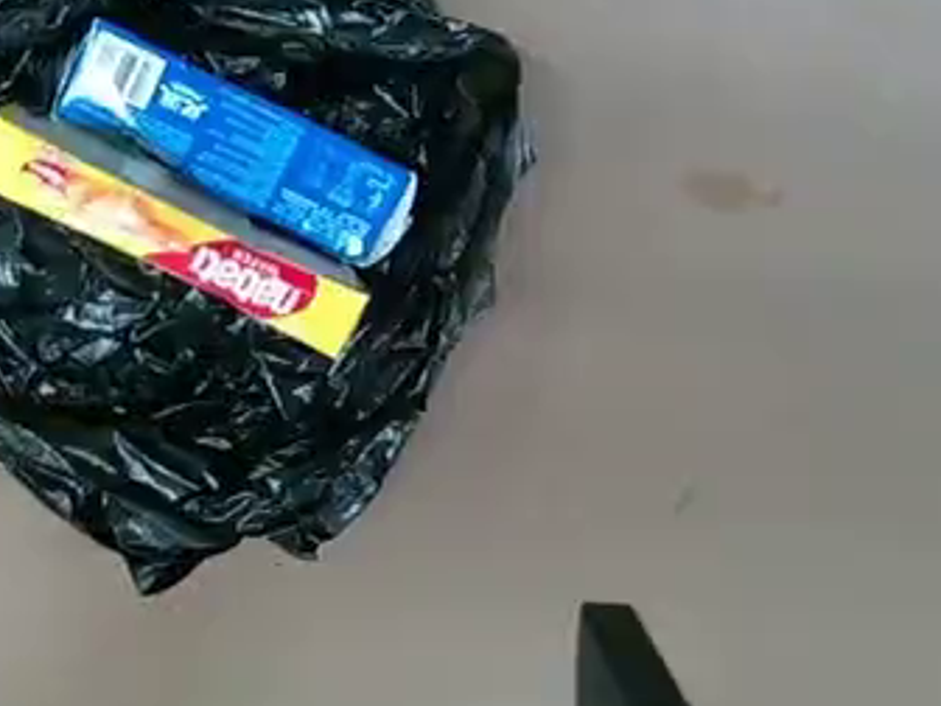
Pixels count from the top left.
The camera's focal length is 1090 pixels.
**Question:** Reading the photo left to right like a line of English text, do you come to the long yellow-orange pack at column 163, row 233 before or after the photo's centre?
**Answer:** before

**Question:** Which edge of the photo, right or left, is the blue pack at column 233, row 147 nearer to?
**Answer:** left

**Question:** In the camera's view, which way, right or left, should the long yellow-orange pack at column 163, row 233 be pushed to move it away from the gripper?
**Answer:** left

